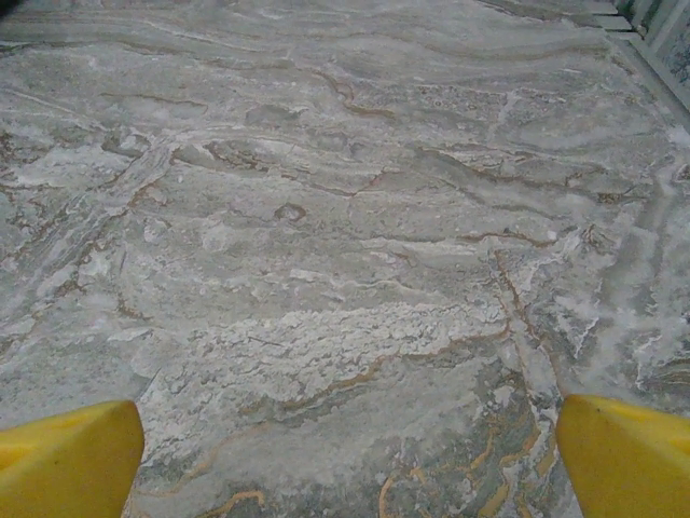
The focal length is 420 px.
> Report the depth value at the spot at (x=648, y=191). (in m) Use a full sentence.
From the lens, the spot at (x=648, y=191) is about 0.217 m away.
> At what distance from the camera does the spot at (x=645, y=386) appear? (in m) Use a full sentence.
The distance from the camera to the spot at (x=645, y=386) is 0.155 m.
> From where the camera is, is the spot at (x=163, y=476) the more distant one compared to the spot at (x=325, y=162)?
no
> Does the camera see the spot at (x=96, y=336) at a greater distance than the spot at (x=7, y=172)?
no
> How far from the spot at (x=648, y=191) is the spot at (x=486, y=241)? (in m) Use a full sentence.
The distance of the spot at (x=486, y=241) from the spot at (x=648, y=191) is about 0.099 m.
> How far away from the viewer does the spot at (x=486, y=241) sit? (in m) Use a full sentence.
The range from the camera to the spot at (x=486, y=241) is 0.194 m.
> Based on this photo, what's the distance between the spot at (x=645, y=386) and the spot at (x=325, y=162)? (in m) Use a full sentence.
The straight-line distance between the spot at (x=645, y=386) and the spot at (x=325, y=162) is 0.171 m.
